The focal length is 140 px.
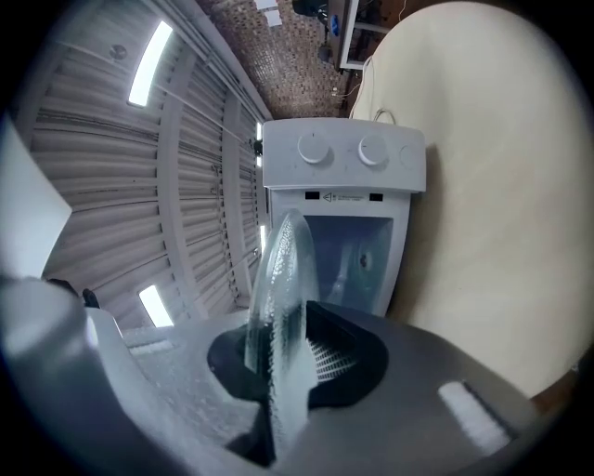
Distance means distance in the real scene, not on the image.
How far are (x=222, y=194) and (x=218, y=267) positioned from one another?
58.45 inches

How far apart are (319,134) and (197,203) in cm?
255.1

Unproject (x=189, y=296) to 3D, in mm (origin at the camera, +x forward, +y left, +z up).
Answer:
(1563, 1567, -855)

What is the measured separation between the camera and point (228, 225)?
279.8 cm

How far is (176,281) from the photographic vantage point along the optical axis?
151.3cm

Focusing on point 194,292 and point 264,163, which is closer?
point 264,163

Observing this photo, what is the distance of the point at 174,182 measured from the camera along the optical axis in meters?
1.261

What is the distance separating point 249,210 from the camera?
3840 millimetres

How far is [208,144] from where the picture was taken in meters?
2.010

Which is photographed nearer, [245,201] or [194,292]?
[194,292]

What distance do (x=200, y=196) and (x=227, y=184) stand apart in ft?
2.335

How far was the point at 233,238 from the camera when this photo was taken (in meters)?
2.873

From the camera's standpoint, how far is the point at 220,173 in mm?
2476

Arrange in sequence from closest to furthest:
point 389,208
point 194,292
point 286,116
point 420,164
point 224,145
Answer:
1. point 420,164
2. point 389,208
3. point 194,292
4. point 224,145
5. point 286,116

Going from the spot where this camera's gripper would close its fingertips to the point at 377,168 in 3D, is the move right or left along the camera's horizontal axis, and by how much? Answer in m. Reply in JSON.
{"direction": "right", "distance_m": 0.102}

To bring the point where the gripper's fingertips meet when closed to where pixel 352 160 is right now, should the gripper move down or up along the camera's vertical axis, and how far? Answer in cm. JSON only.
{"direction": "up", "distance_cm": 14.4}

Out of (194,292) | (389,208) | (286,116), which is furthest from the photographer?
(286,116)

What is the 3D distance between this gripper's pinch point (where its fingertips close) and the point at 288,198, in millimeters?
148

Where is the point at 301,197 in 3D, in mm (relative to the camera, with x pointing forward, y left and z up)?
(204, 1, 56)

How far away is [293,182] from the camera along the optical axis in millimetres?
171

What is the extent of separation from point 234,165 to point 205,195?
2.801 ft

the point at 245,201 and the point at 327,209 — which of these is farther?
the point at 245,201

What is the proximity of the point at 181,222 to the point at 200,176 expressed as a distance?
103.3 cm

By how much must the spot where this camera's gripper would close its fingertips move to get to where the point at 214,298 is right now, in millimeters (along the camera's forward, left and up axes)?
(2248, 1698, -1201)

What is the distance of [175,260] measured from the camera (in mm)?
1432

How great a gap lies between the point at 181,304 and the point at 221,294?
103.3 centimetres

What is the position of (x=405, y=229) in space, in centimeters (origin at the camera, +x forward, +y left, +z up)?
(20.7, -17.5, 1.0)
